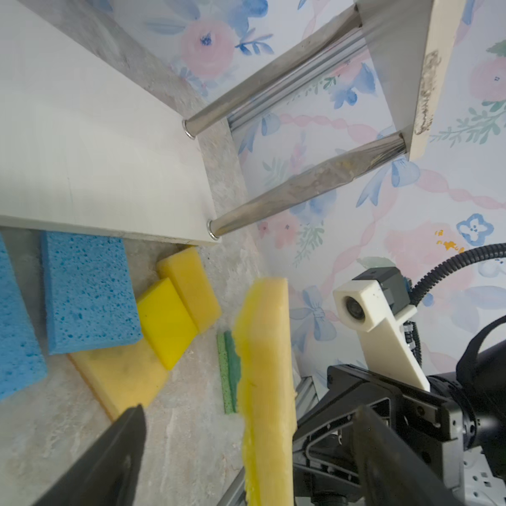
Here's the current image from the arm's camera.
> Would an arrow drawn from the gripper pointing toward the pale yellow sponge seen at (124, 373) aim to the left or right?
left
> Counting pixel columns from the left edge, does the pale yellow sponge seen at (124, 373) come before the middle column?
yes
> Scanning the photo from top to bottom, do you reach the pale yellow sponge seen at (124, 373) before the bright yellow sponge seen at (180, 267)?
no
